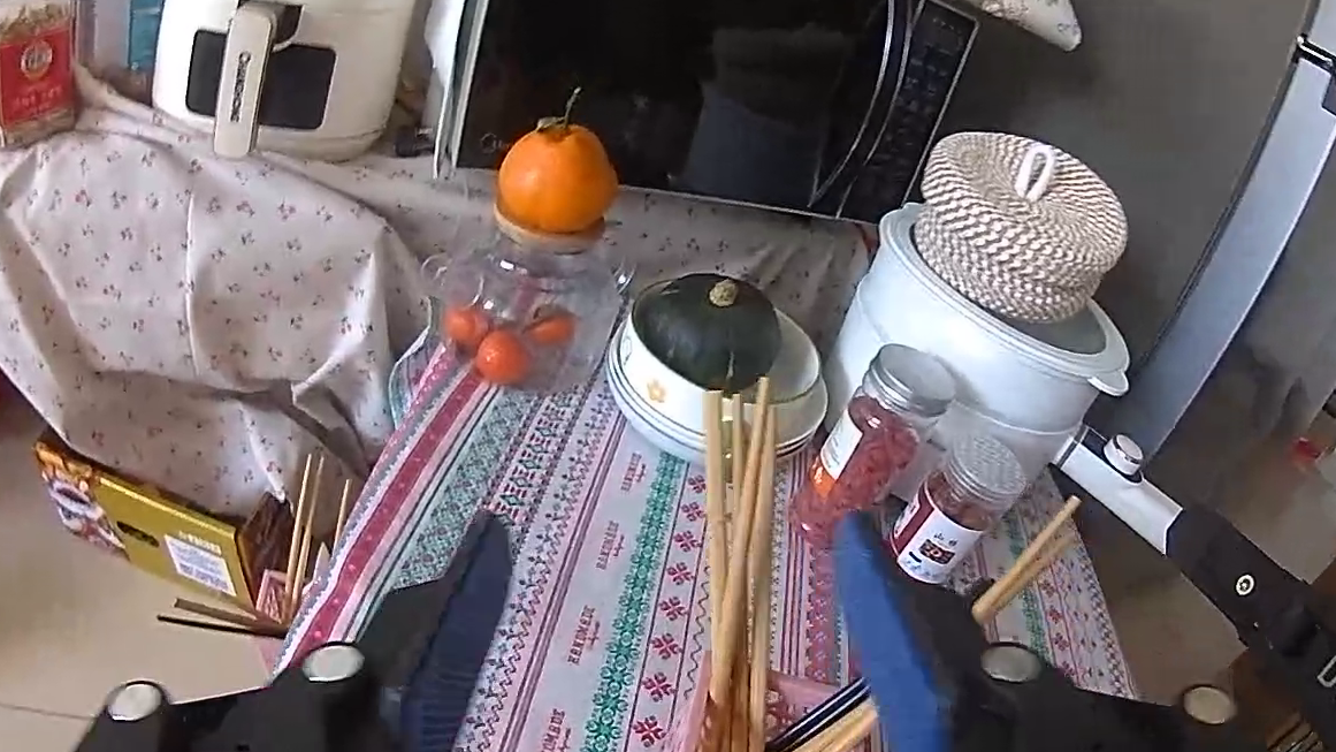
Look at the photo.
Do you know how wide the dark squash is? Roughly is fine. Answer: 11 cm
